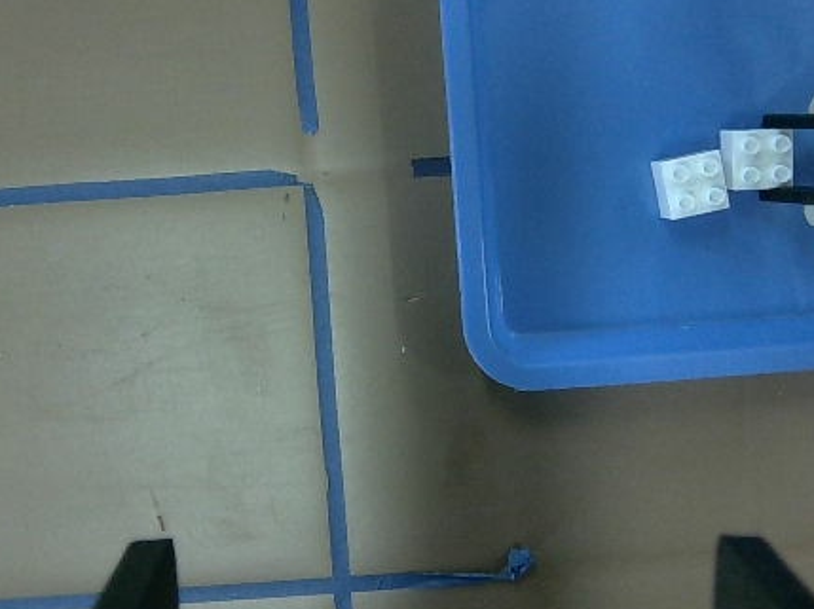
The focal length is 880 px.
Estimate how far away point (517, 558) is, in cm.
51.1
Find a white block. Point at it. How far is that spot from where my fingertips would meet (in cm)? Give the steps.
Where the fingertips would meet: pixel (450, 546), depth ≈ 16.0 cm
White block: pixel (691, 188), depth ≈ 47.3 cm
Ahead = object depth - fingertip depth = 47.3 - 16.0 = 31.3 cm
Right of the fingertips ≈ 15.4 cm
Down from the fingertips ≈ -8.0 cm
Straight-line distance = √(ahead² + right² + down²) = √(31.3² + 15.4² + (-8.0)²) = 35.8 cm
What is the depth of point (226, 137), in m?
0.492
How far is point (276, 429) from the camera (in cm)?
50.7
